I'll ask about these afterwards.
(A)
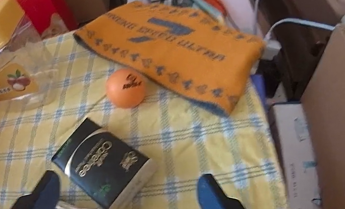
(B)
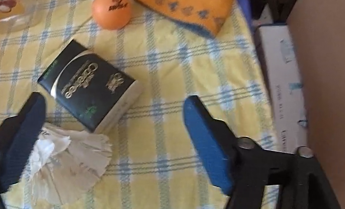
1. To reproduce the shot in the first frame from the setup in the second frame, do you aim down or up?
Up
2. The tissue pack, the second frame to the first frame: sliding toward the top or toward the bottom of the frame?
Toward the bottom
